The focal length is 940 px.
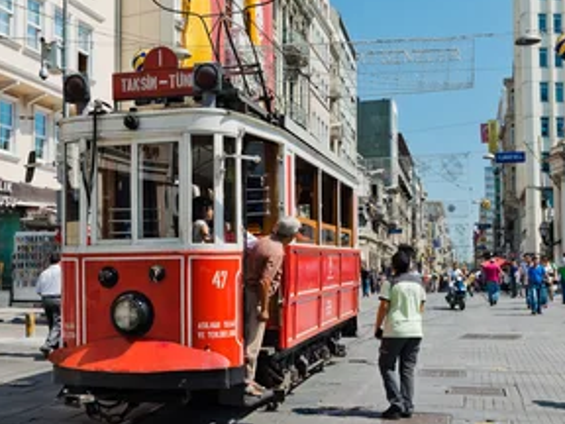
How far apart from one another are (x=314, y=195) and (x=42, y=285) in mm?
6121

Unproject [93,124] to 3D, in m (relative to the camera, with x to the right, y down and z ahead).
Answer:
(-1.80, -0.83, 8.79)

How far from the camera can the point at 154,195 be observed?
8.64 meters

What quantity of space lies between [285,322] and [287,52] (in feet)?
124

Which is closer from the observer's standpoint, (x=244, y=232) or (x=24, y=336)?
(x=244, y=232)

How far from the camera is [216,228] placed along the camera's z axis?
8547 millimetres

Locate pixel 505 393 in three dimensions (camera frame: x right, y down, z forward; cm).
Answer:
(265, 216, 1144)

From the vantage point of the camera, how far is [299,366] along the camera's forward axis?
11.2 m

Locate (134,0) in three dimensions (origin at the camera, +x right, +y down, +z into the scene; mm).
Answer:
(-5382, -7662, 33483)

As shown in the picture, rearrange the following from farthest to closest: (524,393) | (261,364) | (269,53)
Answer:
(269,53) → (524,393) → (261,364)

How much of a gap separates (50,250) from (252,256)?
1735cm

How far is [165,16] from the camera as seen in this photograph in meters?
33.3

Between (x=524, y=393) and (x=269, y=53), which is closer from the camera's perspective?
(x=524, y=393)

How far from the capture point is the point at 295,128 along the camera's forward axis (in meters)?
12.1

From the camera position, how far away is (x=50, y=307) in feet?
49.6

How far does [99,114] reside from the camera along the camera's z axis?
28.8ft

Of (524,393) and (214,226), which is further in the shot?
(524,393)

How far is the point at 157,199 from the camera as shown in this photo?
8623 millimetres

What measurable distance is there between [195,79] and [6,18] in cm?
1964

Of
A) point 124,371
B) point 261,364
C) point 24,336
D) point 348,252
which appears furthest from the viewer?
point 24,336

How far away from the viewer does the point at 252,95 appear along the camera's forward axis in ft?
35.1

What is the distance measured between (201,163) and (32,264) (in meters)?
18.2

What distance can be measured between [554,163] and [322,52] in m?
21.4
